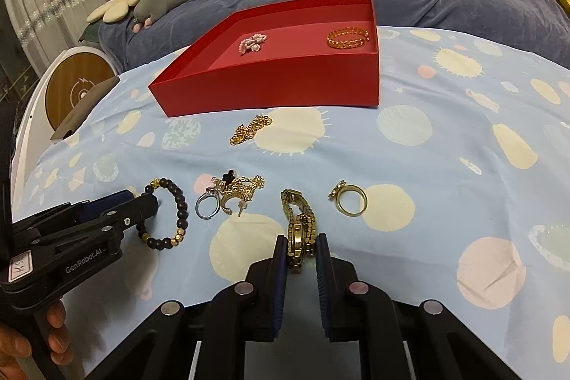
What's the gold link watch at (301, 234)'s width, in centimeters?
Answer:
1.7 centimeters
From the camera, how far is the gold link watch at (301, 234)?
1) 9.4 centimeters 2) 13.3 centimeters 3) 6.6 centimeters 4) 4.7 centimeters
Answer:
2
